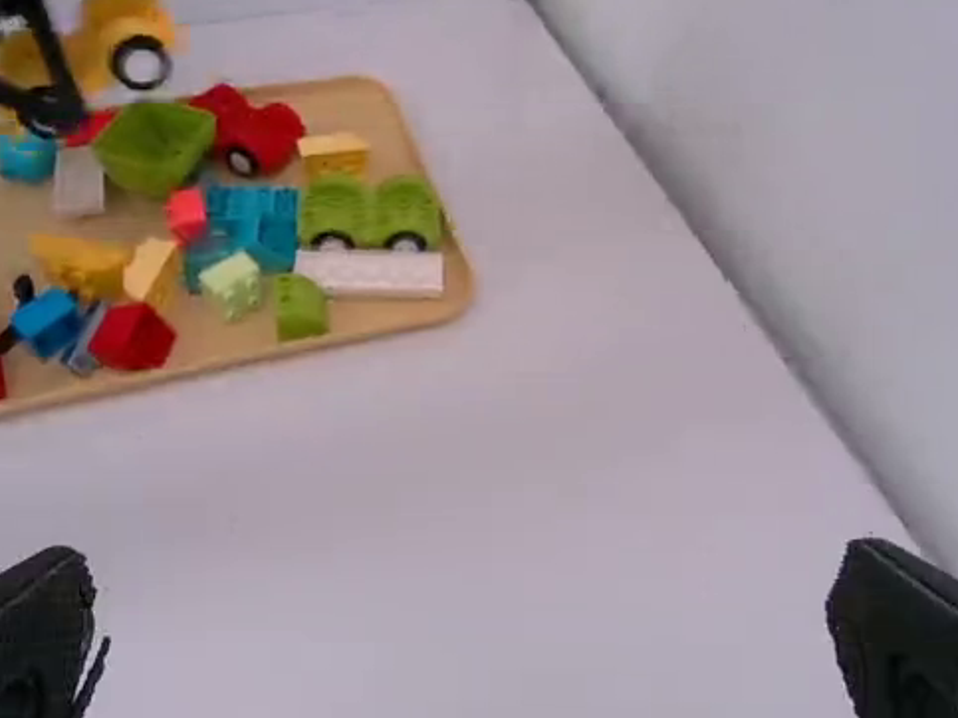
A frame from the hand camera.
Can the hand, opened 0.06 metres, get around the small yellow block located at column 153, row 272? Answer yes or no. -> Yes.
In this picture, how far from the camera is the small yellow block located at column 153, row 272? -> About 47 centimetres.
